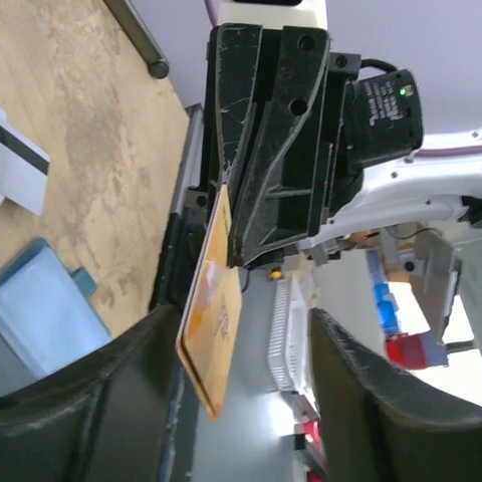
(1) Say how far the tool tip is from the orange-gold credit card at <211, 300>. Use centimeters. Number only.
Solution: 1.7
